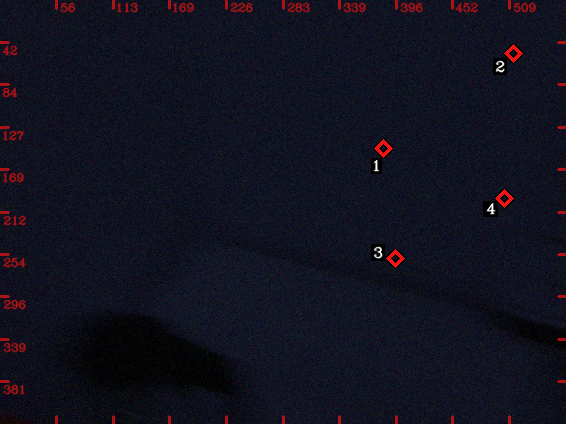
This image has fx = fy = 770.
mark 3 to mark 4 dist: 0.14m.
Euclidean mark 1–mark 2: 0.16m.
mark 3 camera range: 0.86m.
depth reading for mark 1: 0.81m.
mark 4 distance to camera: 0.80m.
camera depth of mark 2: 0.74m.
